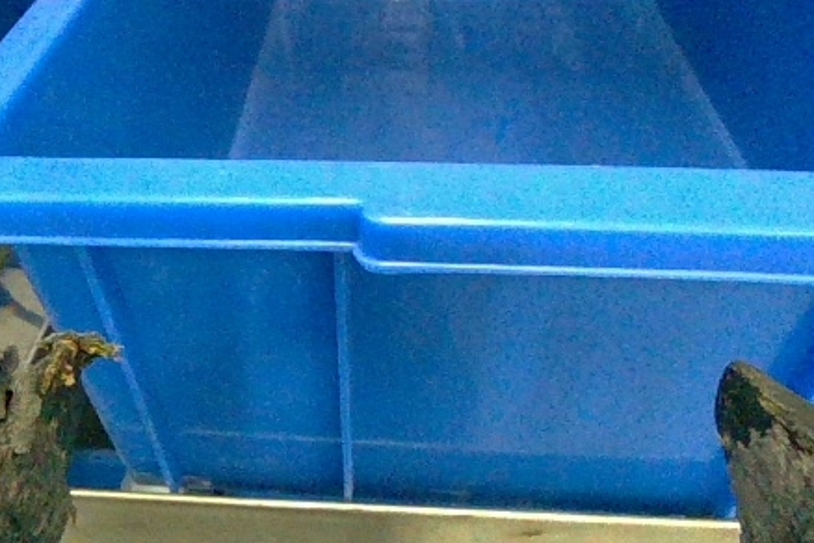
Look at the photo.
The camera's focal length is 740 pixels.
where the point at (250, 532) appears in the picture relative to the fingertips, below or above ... below
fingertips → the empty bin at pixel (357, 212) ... 6.8 centimeters
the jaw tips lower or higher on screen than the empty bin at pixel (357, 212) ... lower
